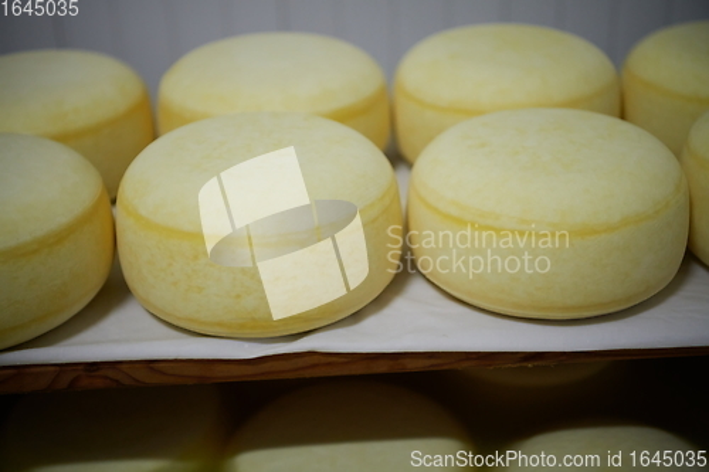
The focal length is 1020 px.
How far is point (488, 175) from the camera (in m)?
0.914
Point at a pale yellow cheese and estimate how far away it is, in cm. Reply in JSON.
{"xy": [241, 288], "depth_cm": 86.9}
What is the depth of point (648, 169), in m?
0.915
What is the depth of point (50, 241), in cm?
88.6
